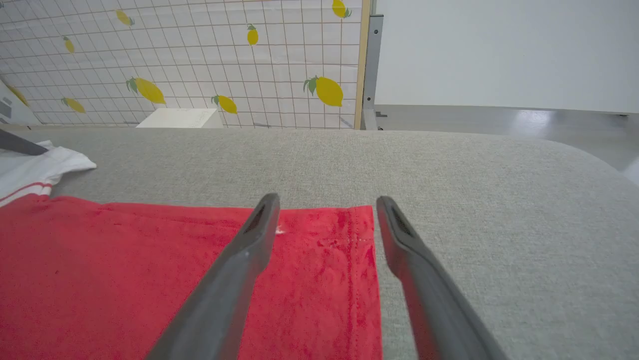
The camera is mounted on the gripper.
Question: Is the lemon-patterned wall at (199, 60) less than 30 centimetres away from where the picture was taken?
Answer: no

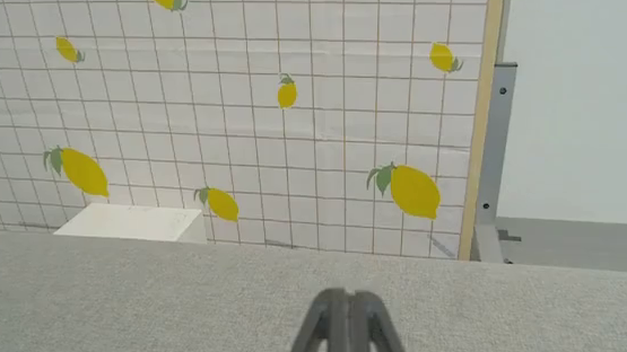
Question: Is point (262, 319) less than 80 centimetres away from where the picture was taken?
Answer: yes

